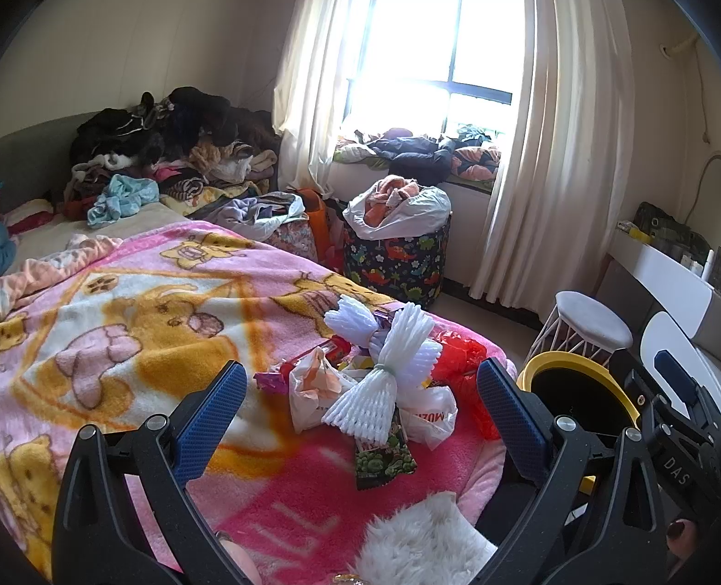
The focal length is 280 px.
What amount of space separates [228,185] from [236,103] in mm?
1142

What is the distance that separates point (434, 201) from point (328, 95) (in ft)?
3.261

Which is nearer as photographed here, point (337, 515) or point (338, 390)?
point (337, 515)

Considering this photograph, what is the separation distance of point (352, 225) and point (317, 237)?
476mm

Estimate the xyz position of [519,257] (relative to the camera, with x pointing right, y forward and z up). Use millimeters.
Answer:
(785, 1239, 170)

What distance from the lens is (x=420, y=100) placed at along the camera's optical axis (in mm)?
1906

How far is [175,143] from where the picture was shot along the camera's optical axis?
3.841ft

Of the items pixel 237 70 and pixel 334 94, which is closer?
pixel 334 94

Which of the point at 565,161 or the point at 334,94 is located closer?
the point at 565,161

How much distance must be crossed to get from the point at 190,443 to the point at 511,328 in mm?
1609

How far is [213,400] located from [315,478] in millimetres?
173

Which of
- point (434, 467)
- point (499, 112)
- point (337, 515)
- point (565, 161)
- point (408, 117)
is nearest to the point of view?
point (337, 515)

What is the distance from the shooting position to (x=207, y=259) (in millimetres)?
549

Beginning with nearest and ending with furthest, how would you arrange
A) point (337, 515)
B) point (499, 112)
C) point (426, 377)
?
point (337, 515) → point (426, 377) → point (499, 112)

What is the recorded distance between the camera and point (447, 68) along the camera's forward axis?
1.679 m

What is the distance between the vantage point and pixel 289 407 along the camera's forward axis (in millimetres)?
268

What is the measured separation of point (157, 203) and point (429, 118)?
2.025 m

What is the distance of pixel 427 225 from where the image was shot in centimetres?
117.5

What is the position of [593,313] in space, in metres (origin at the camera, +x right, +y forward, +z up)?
(0.810, 0.738, -0.076)

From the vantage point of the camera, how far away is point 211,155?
133.1cm

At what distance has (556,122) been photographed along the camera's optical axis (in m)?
0.902

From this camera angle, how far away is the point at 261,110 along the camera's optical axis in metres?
1.752

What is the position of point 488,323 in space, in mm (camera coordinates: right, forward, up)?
(687, 1410, -167)
